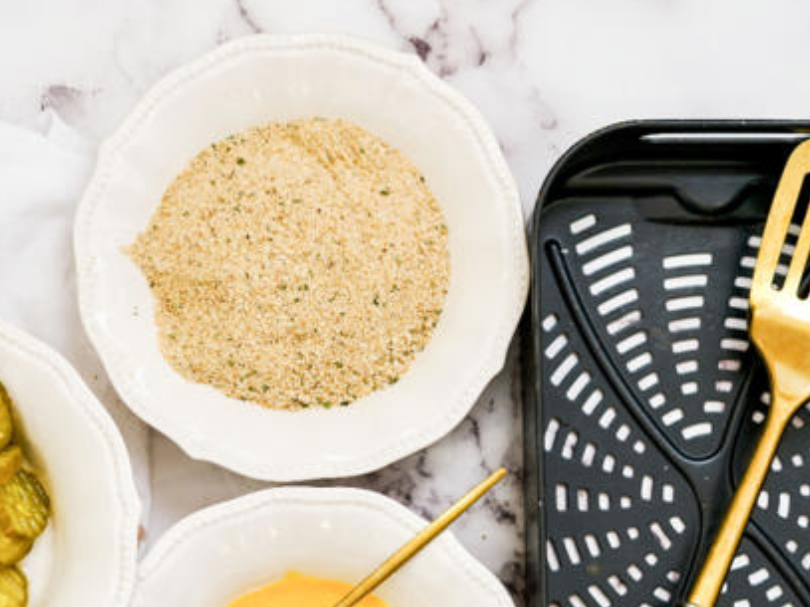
How far is the bowl of breadcrumb @ (303, 255) to the perforated tray @ (659, 486)?
approx 18.7 cm

width check, the bowl of breadcrumb @ (303, 255) vs 11 cm: is it wider
Return a boolean.
true

From the camera, how far is the perforated tray?
The perforated tray sits about 90.4 cm away.

Distance of the bowl of breadcrumb @ (303, 255) from the lens?
90.0 cm, roughly.

